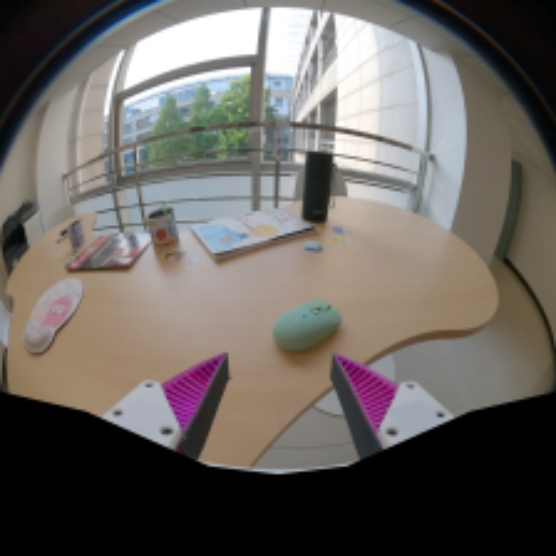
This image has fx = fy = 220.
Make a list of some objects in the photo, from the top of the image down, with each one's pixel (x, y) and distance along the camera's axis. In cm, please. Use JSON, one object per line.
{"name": "black cylindrical speaker", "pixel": [318, 167], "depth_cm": 53.4}
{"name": "small pen holder", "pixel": [162, 224], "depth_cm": 43.7}
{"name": "white book", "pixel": [234, 234], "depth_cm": 51.1}
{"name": "red magazine", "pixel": [107, 251], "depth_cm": 45.1}
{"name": "green computer mouse", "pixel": [306, 326], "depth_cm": 26.0}

